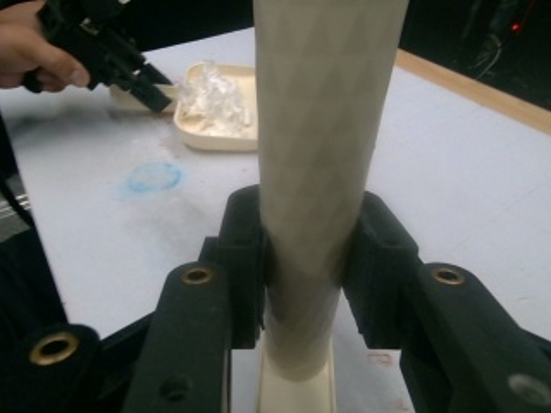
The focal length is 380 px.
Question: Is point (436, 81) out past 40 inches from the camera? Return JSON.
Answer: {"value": false}

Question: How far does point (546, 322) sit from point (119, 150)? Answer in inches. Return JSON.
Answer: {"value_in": 15.4}

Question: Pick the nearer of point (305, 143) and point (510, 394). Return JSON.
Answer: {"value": "point (510, 394)"}

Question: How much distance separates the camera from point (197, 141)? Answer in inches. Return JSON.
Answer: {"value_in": 14.8}

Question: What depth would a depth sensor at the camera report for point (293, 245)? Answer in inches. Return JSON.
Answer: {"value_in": 3.3}

